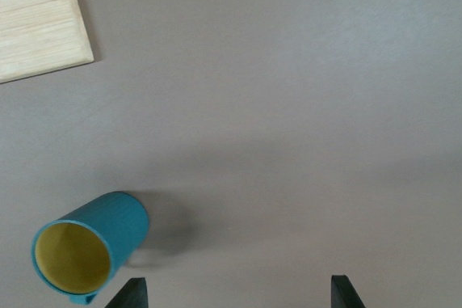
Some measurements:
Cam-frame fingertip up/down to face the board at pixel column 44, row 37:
Up.
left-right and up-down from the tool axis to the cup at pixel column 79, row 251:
Left 19.4 cm, down 5.7 cm.
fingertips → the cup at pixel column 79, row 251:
27.5 cm.
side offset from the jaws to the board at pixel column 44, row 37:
Left 22.1 cm.
